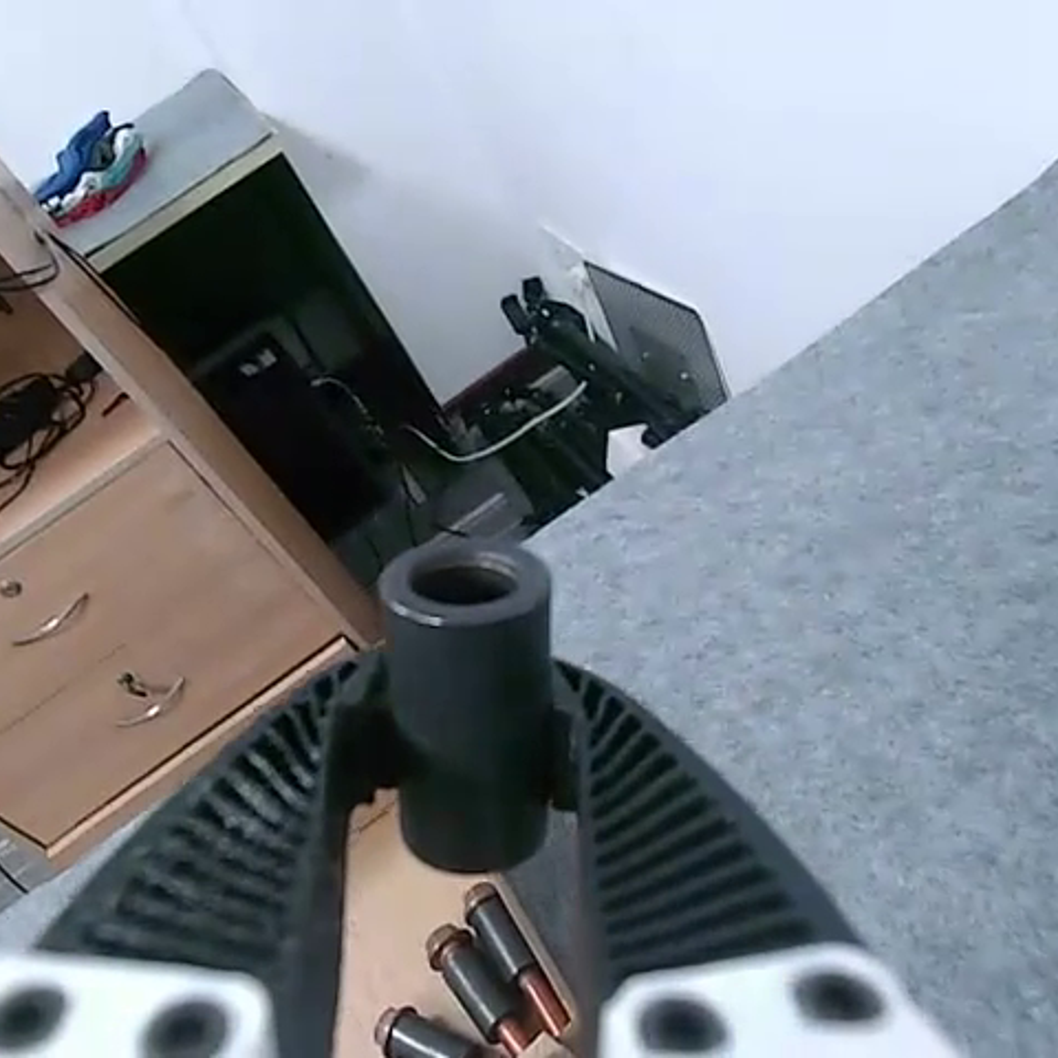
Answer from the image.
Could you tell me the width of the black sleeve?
19 millimetres

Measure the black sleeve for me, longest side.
42 millimetres

